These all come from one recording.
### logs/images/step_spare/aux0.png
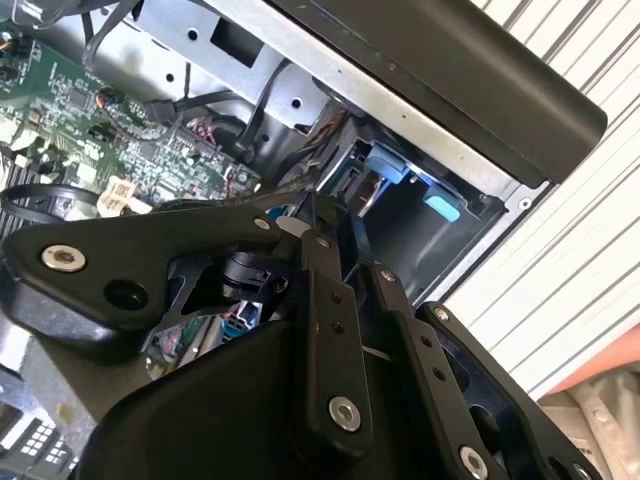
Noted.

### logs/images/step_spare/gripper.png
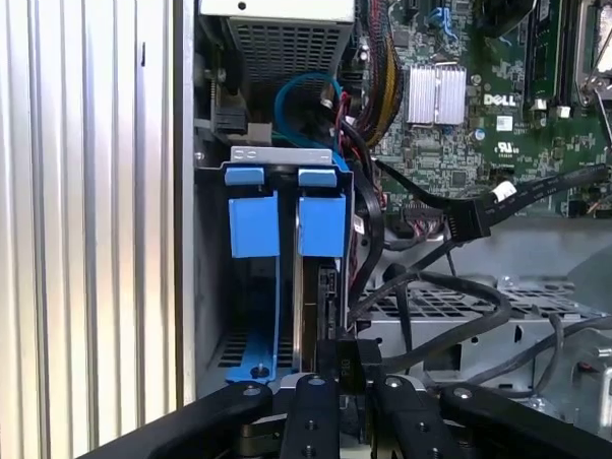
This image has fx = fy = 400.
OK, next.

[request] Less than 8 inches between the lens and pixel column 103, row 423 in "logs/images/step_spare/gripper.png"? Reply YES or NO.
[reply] NO
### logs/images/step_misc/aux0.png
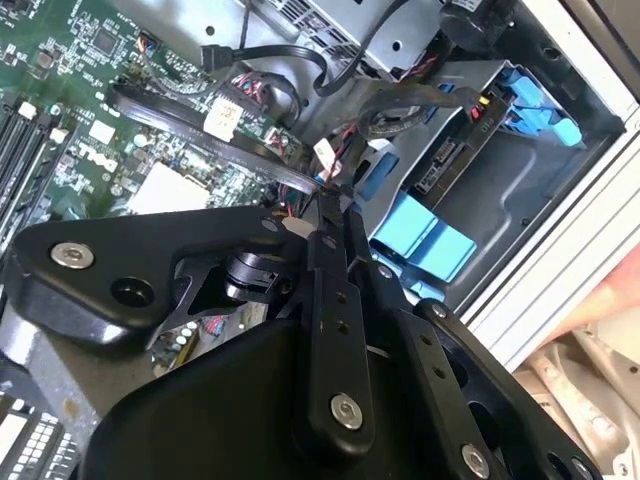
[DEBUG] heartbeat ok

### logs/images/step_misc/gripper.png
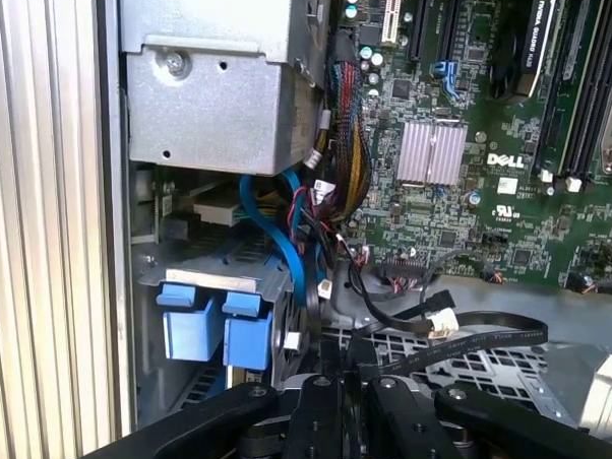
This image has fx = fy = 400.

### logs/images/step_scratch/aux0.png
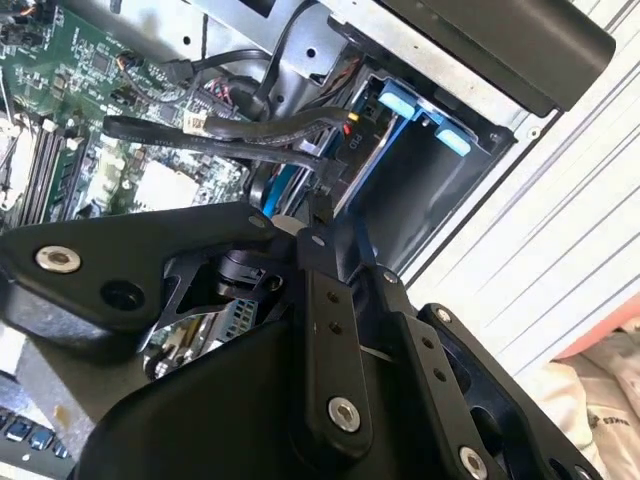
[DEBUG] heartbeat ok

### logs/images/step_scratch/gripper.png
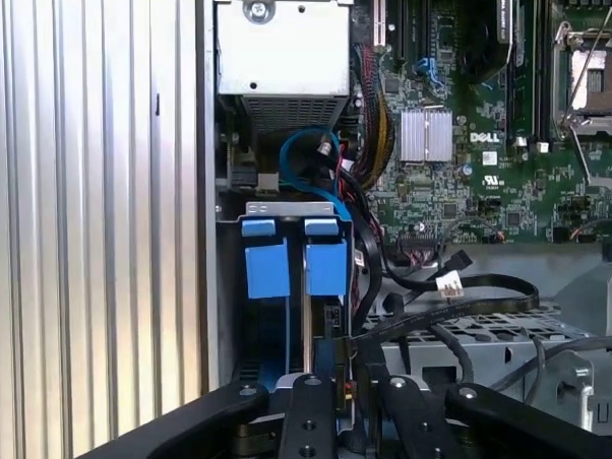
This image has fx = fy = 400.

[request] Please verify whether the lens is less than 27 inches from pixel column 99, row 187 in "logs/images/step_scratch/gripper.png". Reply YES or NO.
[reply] YES
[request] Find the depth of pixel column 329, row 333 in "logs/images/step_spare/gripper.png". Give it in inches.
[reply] Approximately 7.4 inches
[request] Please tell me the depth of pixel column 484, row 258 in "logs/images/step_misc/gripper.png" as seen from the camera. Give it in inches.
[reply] Approximately 12.1 inches
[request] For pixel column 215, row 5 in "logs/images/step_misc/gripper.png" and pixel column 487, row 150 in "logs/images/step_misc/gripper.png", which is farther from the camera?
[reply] Pixel column 487, row 150 in "logs/images/step_misc/gripper.png"
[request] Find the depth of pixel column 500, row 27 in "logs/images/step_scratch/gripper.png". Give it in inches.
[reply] Approximately 10.5 inches
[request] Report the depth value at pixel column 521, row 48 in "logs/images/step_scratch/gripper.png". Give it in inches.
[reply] Approximately 12.7 inches
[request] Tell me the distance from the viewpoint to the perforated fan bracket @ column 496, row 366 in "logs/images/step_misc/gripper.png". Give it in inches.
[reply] Approximately 12.0 inches
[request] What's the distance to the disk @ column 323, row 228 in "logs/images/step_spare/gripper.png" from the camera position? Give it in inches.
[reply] Approximately 7.0 inches
